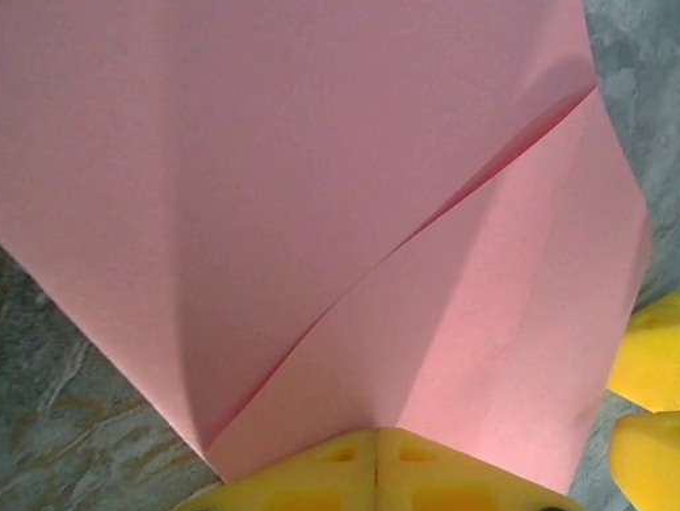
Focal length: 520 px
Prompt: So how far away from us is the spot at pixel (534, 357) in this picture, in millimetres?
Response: 118mm

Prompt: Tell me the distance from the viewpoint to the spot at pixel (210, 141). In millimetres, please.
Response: 61mm

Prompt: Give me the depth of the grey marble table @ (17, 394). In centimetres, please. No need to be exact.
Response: 6cm

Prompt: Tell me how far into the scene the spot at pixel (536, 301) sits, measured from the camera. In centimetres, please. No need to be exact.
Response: 11cm

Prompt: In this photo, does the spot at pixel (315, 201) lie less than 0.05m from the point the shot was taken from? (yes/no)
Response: No

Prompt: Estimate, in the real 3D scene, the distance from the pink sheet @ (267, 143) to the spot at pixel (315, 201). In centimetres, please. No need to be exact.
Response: 1cm

